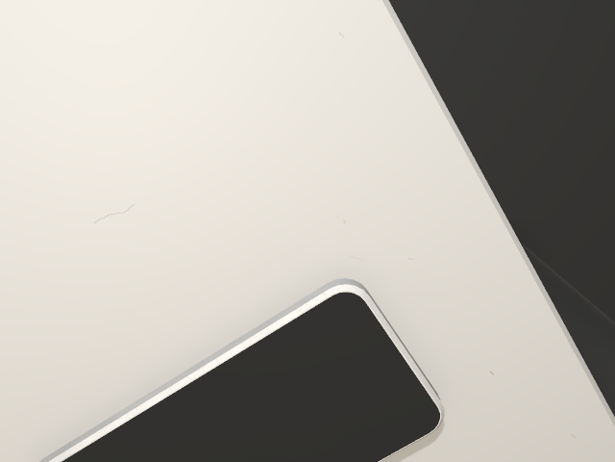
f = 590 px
Q1. Check whether the surface at 466,48 lies at a greater depth than the surface at 103,116.
A1. Yes

Q2. Check whether the phone at 282,395 lies at a greater depth than the surface at 72,16.
A2. Yes

Q3. Check whether the surface at 478,33 lies at a greater depth than the surface at 331,82.
A3. Yes

Q4. what's the real distance the phone at 282,395 to the surface at 57,267
Answer in cm.
A4. About 8.7 cm

Q5. Camera distance of the surface at 57,267, in cm?
A5. About 19.4 cm

Q6. Distance of the surface at 37,191 from the lens, in cm?
A6. About 18.6 cm

